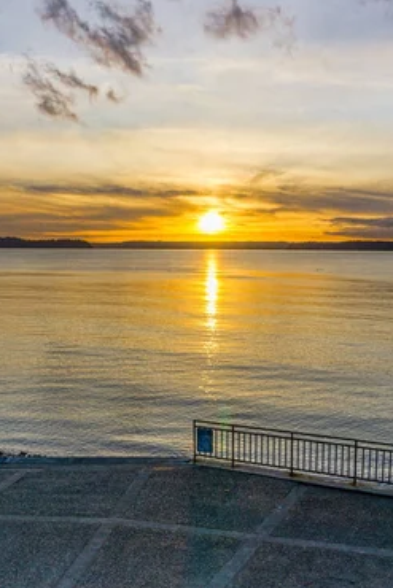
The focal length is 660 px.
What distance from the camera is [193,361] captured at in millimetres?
51268

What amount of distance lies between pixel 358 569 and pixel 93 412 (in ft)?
85.8

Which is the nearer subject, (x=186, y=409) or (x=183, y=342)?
(x=186, y=409)

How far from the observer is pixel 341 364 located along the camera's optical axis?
4913 cm

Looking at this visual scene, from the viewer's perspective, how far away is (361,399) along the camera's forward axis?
126 ft

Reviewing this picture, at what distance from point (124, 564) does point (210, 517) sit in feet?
9.31

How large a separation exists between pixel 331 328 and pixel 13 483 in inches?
2206

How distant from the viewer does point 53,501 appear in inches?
635

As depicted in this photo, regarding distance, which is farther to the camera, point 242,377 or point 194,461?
point 242,377

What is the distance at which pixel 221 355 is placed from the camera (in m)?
54.3

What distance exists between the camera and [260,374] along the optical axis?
1813 inches

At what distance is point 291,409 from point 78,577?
25.6 metres

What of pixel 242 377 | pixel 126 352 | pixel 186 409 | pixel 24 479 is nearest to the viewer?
pixel 24 479

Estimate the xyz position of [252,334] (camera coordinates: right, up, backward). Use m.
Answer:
(5.64, -4.18, -66.26)

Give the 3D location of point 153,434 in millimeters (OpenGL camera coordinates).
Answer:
(-2129, -7042, -32605)

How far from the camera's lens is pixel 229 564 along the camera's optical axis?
12.5 m

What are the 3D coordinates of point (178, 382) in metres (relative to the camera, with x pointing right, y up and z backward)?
(-1.15, -5.93, -43.73)

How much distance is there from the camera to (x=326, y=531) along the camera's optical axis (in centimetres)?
1397

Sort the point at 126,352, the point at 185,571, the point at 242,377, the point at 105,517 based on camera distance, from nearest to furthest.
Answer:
the point at 185,571 < the point at 105,517 < the point at 242,377 < the point at 126,352

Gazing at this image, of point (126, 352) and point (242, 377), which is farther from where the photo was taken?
point (126, 352)

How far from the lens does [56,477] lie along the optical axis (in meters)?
18.0

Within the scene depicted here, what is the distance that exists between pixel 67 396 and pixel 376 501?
27.5 m

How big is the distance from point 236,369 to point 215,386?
5974 mm
